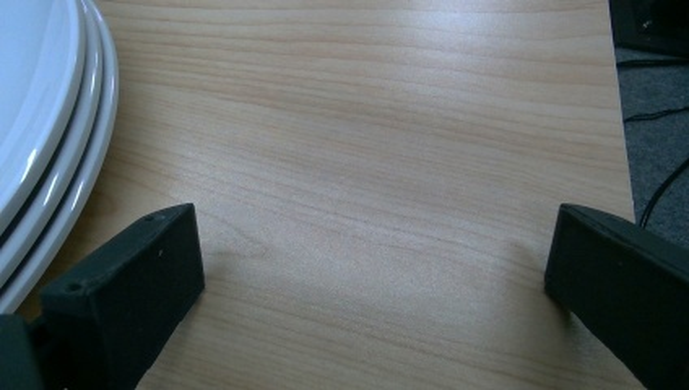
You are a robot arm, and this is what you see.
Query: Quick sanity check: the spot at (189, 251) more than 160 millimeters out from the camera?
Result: no
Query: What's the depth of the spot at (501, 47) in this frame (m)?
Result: 0.135
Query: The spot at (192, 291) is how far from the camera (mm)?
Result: 80
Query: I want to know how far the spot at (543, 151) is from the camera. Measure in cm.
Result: 11.3
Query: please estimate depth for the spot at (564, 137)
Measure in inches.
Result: 4.6
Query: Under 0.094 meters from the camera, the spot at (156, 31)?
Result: no
